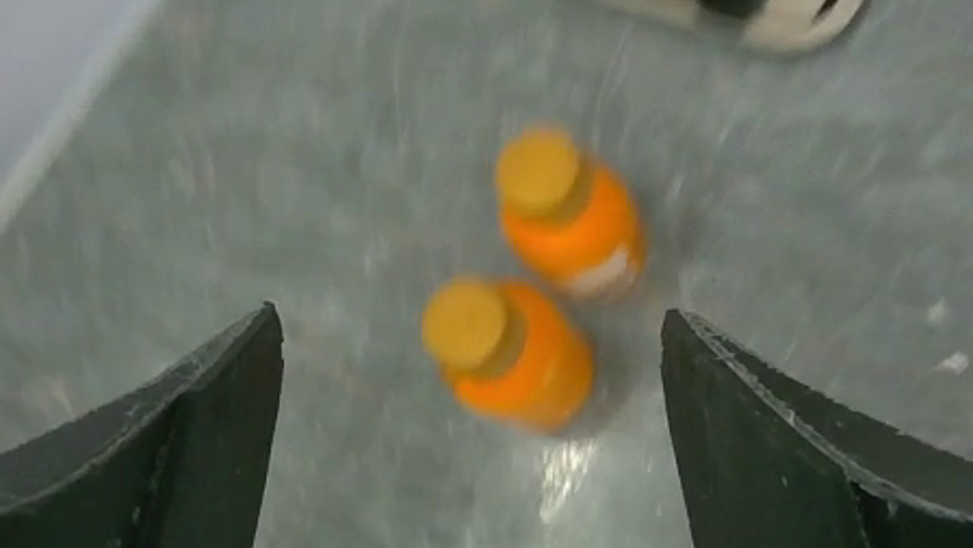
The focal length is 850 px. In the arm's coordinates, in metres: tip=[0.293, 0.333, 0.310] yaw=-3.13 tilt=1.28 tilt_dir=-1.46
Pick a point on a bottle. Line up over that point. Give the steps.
Bottle: at (514, 362)
Going straight down, the gripper lands at: (673, 483)
Gap right in the image ≈ -0.053 m
Gap up in the image ≈ 0.045 m
Image right, in the arm's axes = (cos(yaw), sin(yaw)) = (cos(-3.13), sin(-3.13)) = (-1.000, -0.012)
Image up, in the arm's axes = (-sin(yaw), cos(yaw)) = (0.012, -1.000)
Move = gap right × image right + gap up × image up = -0.053 × (-1.000, -0.012) + 0.045 × (0.012, -1.000) = (0.054, -0.044) m
Goal = tip + move = (0.293, 0.333) + (0.054, -0.044) = (0.347, 0.289) m
Distance to move = √(0.054² + (-0.044)²) = 0.070 m
Lined up before the move (within 0.02 m)? 0.070 ≥ 0.02, so no
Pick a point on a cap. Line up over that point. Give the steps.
Cap: at (542, 163)
Going straight down, the gripper lands at: (673, 483)
Gap right in the image ≈ -0.032 m
Gap up in the image ≈ 0.125 m
Image right, in the arm's axes = (cos(yaw), sin(yaw)) = (cos(-3.13), sin(-3.13)) = (-1.000, -0.012)
Image up, in the arm's axes = (-sin(yaw), cos(yaw)) = (0.012, -1.000)
Move = gap right × image right + gap up × image up = -0.032 × (-1.000, -0.012) + 0.125 × (0.012, -1.000) = (0.034, -0.125) m
Goal = tip + move = (0.293, 0.333) + (0.034, -0.125) = (0.327, 0.208) m
Distance to move = √(0.034² + (-0.125)²) = 0.130 m
Lined up before the move (within 0.02 m)? 0.130 ≥ 0.02, so no
